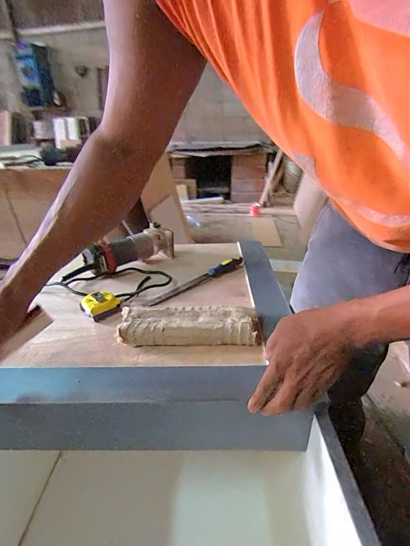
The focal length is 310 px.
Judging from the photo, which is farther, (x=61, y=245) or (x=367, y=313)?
(x=61, y=245)

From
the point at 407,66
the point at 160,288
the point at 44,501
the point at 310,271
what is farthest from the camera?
the point at 44,501

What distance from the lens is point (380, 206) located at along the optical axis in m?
0.247

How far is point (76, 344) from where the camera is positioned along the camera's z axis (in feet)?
1.754

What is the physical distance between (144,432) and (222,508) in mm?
549

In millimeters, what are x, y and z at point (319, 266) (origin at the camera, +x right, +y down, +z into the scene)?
(191, -10, 521)

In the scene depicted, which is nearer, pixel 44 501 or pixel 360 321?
pixel 360 321

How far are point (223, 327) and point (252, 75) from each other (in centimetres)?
37.1

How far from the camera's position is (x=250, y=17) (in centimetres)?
20.6

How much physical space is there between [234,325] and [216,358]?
2.52 inches

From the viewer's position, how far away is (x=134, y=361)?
0.492 metres

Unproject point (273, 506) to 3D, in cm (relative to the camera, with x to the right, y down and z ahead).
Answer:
(17.6, 60.6, 78.5)

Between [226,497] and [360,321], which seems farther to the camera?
[226,497]

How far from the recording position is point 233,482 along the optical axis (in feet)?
2.798

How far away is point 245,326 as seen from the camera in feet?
1.703

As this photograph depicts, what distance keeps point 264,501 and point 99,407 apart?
628 millimetres

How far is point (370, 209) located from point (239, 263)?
1.798 feet

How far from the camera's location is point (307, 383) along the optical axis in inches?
14.68

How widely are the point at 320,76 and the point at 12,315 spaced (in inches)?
16.10

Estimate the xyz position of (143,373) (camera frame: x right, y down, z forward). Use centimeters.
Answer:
(-9.6, 15.6, 47.3)

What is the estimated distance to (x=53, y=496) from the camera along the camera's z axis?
0.824 meters

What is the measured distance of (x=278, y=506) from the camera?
30.80 inches

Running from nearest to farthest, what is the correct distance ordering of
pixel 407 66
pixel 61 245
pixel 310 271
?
pixel 407 66 < pixel 61 245 < pixel 310 271
